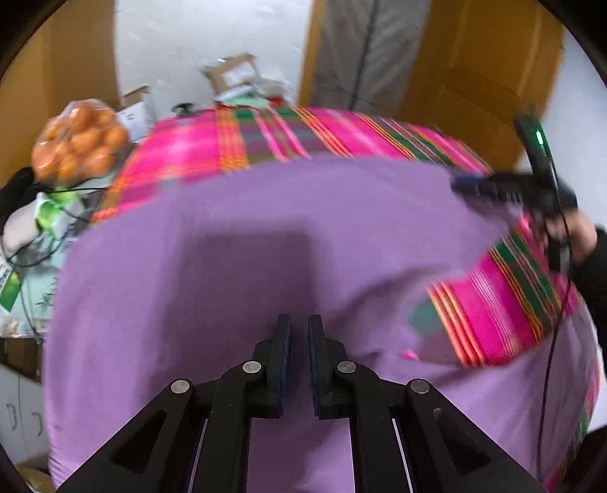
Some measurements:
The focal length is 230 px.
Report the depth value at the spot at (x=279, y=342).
The camera is 0.096 meters from the spot at (x=279, y=342).
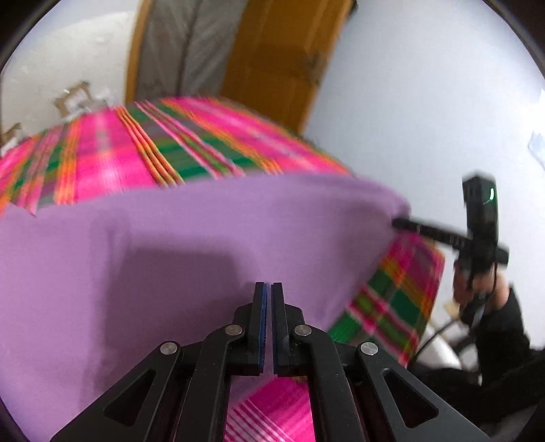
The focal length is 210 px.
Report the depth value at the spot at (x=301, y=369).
The camera is 0.065 meters from the spot at (x=301, y=369).
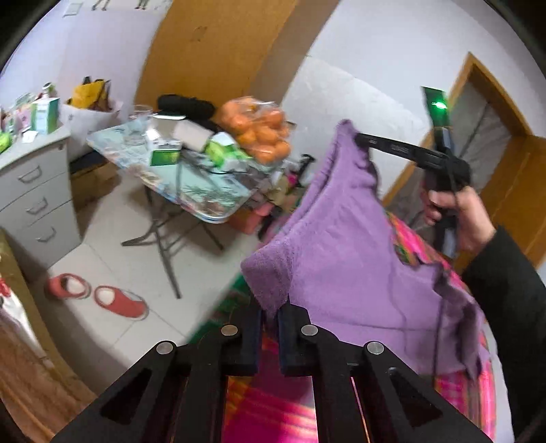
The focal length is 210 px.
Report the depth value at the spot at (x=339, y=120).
The camera is 1.198 meters from the spot at (x=339, y=120).
